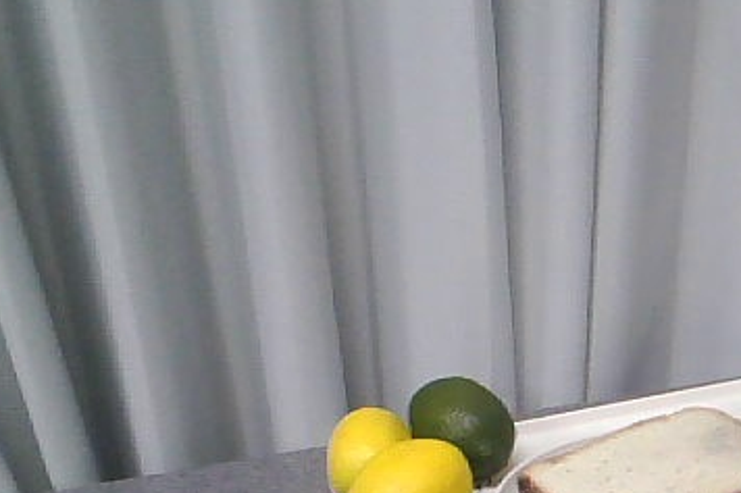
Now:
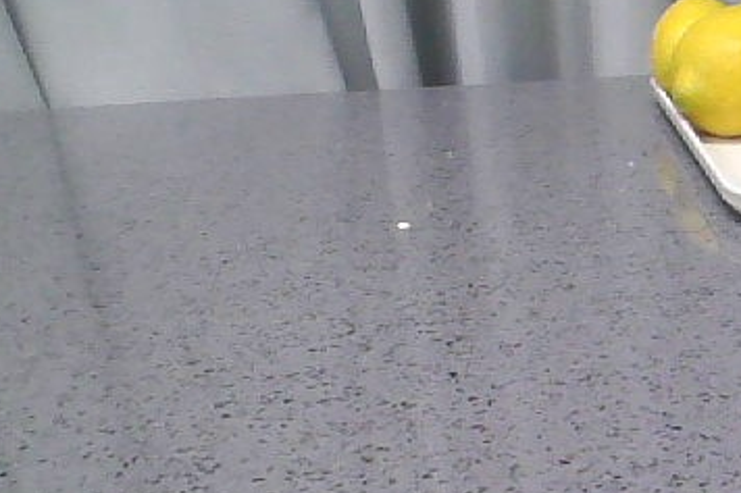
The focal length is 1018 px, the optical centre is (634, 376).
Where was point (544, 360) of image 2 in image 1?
out of view
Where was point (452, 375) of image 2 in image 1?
out of view
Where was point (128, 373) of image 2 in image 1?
out of view
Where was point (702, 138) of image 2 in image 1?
out of view
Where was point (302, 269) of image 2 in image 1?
out of view
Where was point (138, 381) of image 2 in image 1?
out of view
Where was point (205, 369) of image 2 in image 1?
out of view
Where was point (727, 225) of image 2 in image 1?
out of view
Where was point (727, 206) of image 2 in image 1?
out of view
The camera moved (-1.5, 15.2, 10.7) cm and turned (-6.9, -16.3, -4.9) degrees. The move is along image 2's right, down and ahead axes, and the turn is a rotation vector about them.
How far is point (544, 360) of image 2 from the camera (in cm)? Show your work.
In image 1: out of view, so can't triangulate
Estimated depth ≈ 31.9 cm
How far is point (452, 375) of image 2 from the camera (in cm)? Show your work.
In image 1: out of view, so can't triangulate
Estimated depth ≈ 31.4 cm
